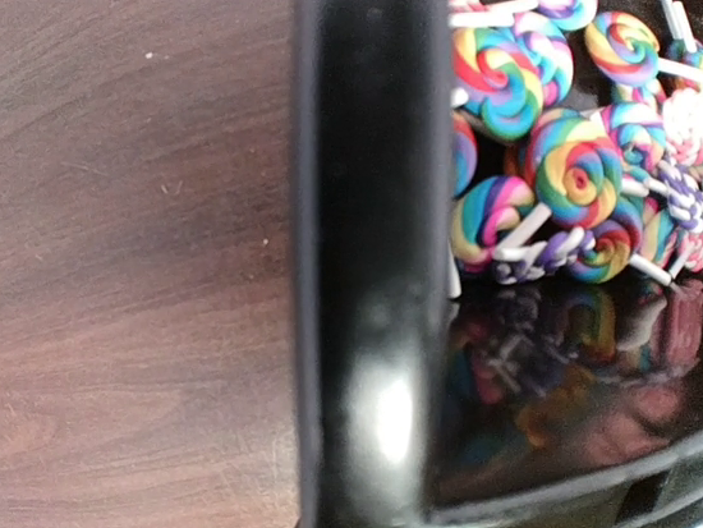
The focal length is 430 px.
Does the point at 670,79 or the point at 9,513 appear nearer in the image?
the point at 670,79

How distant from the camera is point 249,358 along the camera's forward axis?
6.39 inches

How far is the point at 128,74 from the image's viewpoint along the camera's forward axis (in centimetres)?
14.6

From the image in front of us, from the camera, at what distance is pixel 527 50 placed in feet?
0.31

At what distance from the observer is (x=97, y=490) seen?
16.7 cm

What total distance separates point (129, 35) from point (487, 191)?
0.15m

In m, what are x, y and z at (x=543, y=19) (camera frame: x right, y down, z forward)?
(0.051, -0.066, 0.095)

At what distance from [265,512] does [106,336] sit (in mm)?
105

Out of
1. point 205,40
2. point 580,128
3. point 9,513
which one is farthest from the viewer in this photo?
point 9,513

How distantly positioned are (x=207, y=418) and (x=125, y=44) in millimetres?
159

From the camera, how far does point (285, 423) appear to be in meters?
0.17

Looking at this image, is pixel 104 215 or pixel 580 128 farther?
pixel 104 215

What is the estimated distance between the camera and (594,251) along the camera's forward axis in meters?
0.10

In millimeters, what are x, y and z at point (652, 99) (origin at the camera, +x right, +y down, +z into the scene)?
(88, -49, 99)

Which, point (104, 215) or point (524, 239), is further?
point (104, 215)

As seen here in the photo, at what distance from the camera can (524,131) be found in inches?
3.60

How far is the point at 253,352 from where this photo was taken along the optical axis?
0.16m

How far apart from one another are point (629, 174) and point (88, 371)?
8.34 inches

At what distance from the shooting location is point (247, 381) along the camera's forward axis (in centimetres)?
16.3

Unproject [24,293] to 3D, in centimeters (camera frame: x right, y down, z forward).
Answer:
(-14.6, 1.2, 15.4)

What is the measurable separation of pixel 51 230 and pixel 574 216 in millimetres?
189

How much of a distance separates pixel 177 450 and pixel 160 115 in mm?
140

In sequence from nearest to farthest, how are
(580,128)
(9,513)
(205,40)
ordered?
(580,128) → (205,40) → (9,513)
